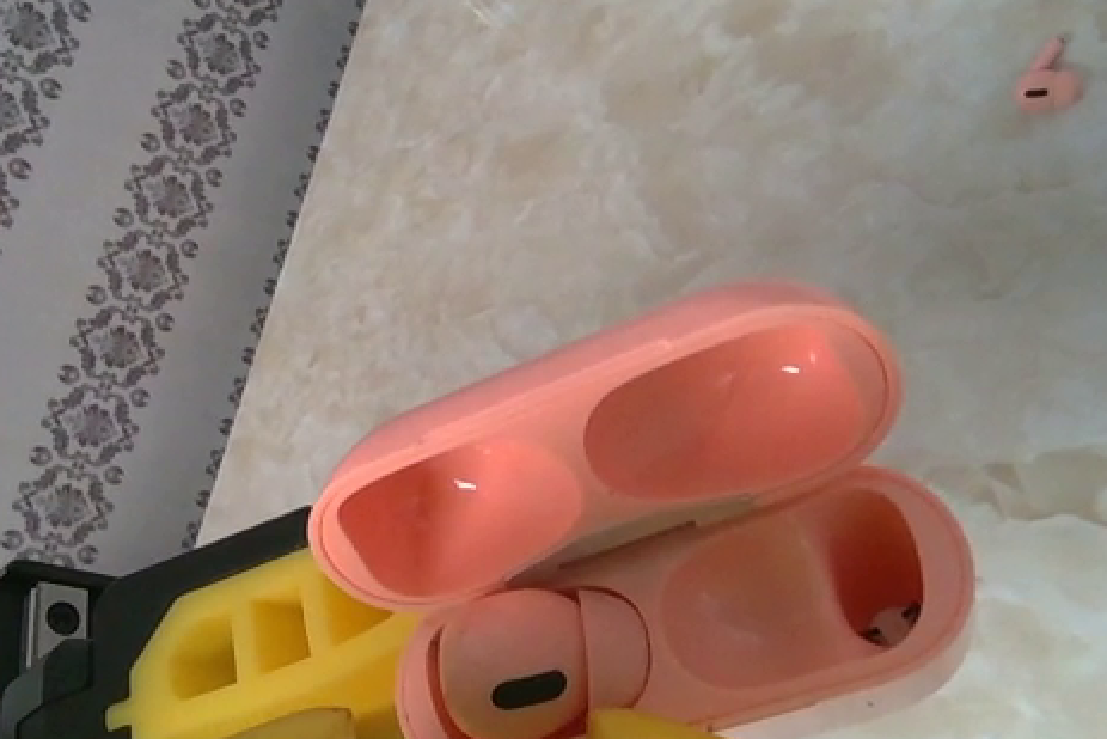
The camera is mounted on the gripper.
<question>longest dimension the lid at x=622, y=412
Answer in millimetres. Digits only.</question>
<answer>58</answer>
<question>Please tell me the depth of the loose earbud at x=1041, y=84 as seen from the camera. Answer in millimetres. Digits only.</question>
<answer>359</answer>
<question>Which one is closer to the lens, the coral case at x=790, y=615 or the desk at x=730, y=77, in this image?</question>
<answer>coral case</answer>
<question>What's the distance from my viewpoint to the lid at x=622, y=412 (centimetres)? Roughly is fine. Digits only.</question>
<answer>9</answer>
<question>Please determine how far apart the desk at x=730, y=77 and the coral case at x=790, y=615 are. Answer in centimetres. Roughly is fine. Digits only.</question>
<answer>43</answer>
